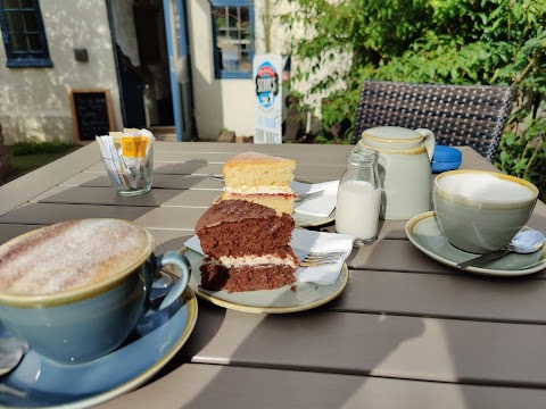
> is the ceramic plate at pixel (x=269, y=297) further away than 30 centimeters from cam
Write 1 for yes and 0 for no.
1
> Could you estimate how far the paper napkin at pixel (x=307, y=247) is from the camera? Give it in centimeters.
65.7 centimeters
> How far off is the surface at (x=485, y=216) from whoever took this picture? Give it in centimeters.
60.2 centimeters
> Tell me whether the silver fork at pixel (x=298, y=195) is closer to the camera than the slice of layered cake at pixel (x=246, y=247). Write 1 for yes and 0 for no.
0
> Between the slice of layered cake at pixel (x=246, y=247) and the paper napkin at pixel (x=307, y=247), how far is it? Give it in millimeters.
91 millimeters
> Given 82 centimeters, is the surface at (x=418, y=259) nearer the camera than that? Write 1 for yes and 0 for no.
1
